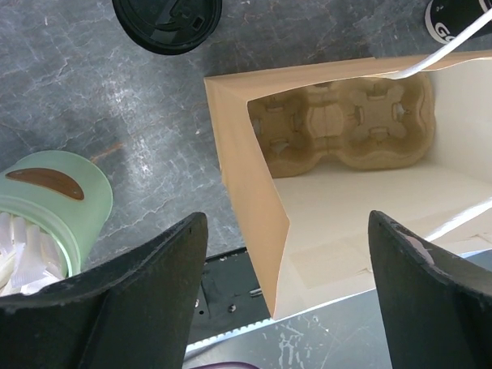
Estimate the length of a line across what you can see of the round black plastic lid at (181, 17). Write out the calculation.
True size ~ 8.9 cm
Edge pixels: (117, 17), (219, 17)
Apparent size = 219 - 117 = 102 px
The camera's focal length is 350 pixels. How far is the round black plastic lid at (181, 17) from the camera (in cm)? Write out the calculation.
Distance = focal length * true size / apparent size = 350 * 8.9 / 102 = 30.5 cm
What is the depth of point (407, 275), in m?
0.099
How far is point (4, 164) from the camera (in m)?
0.357
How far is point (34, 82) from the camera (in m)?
0.344
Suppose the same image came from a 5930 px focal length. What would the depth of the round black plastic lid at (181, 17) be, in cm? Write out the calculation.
Distance = focal length * true size / apparent size = 5930 * 8.9 / 102 = 517.4 cm
